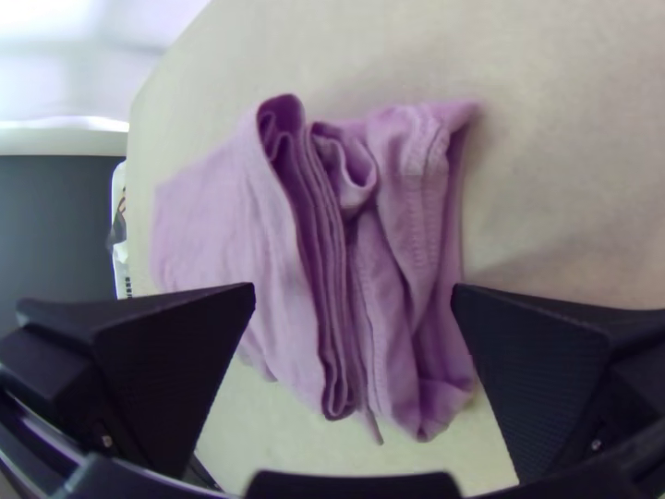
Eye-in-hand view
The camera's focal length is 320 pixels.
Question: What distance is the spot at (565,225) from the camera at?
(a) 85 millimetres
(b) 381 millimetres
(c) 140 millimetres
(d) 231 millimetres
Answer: a

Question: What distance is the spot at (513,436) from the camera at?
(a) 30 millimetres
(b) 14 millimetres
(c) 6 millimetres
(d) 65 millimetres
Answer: d

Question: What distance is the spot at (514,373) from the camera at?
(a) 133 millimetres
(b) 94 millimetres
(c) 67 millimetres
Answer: c

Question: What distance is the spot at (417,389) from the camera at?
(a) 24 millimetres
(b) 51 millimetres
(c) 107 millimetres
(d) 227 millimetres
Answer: c

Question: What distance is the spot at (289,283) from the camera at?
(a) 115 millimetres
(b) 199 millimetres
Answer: a

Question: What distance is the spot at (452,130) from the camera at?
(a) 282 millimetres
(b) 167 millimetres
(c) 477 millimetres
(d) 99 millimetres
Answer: d

